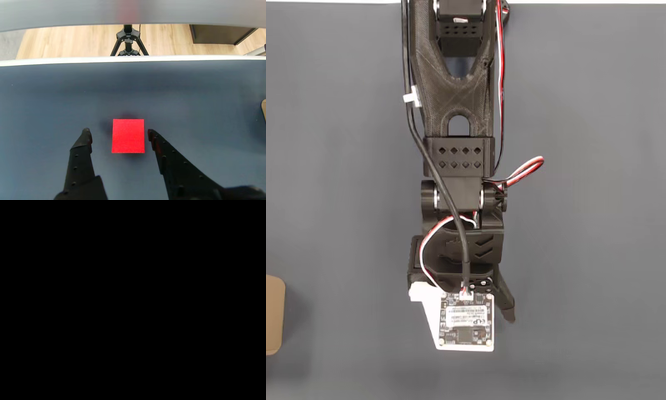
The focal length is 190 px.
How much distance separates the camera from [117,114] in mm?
189

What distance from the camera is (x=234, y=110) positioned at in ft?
0.618

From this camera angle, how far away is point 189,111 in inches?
7.44

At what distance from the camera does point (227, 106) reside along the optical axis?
0.190 meters

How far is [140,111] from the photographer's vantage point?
19.0 centimetres

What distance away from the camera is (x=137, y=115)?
188 mm

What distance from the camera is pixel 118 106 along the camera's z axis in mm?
192
